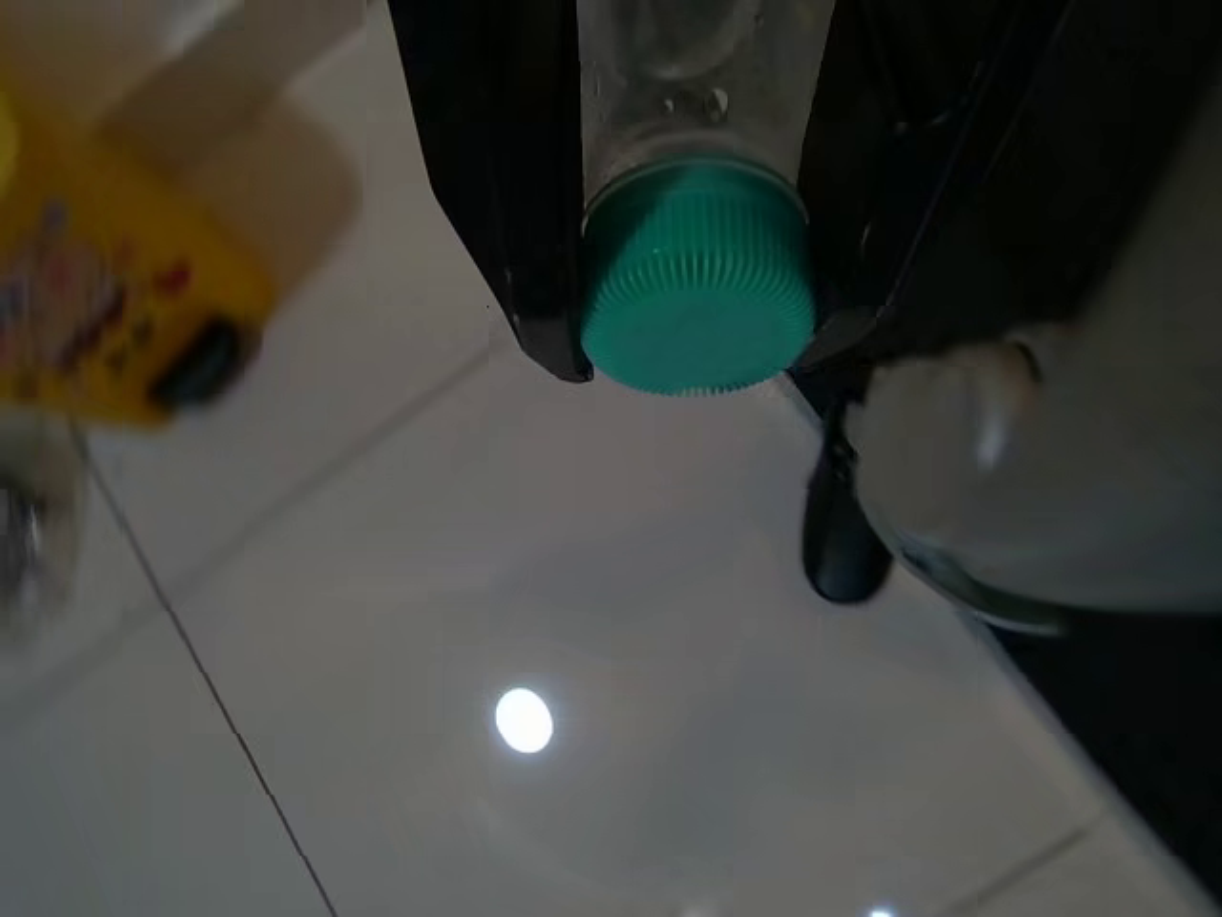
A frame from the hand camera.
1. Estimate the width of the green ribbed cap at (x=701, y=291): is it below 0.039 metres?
Yes.
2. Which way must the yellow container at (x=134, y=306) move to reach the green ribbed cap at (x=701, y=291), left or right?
Right.
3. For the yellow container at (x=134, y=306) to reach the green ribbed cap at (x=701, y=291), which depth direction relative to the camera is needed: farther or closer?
Closer.
